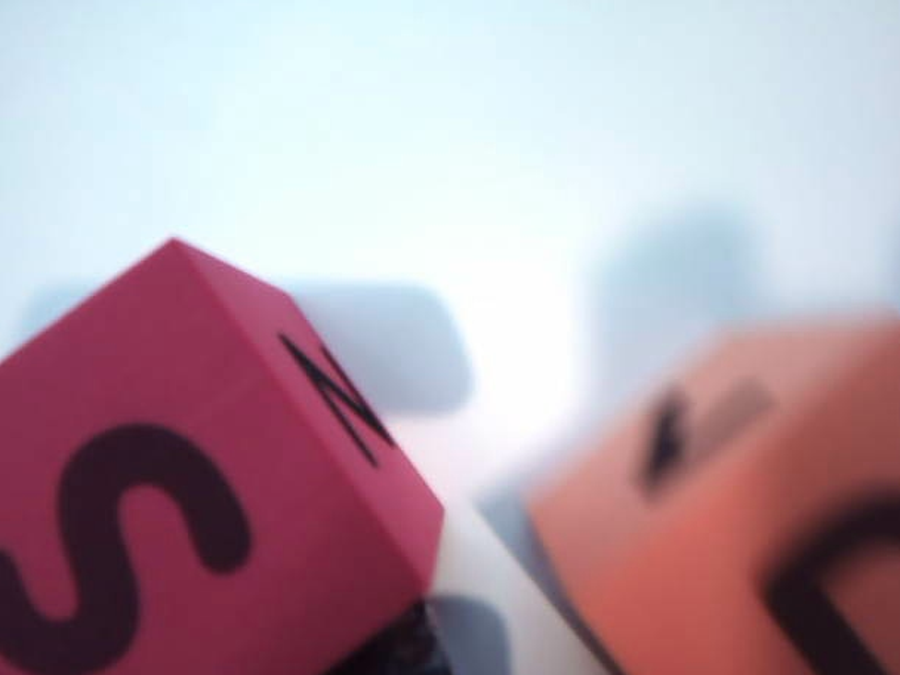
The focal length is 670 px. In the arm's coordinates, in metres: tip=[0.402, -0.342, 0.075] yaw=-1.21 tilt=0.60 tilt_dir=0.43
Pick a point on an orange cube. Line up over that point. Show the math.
Orange cube: at (745, 506)
Going straight down, the gripper lands at: (417, 565)
Error right in the image ≈ 0.041 m
Error up in the image ≈ 0.019 m
Image right, in the arm's axes = (cos(yaw), sin(yaw)) = (cos(-1.21), sin(-1.21)) = (0.353, -0.936)
Image up, in the arm's axes = (-sin(yaw), cos(yaw)) = (0.936, 0.353)
Move = error right × image right + error up × image up = 0.041 × (0.353, -0.936) + 0.019 × (0.936, 0.353) = (0.032, -0.032) m
New position = tip + move = (0.402, -0.342) + (0.032, -0.032) = (0.434, -0.374) m
Length of the move = √(0.032² + (-0.032)²) = 0.045 m
Lined up already (within 0.02 m)? 0.045 ≥ 0.02, so no
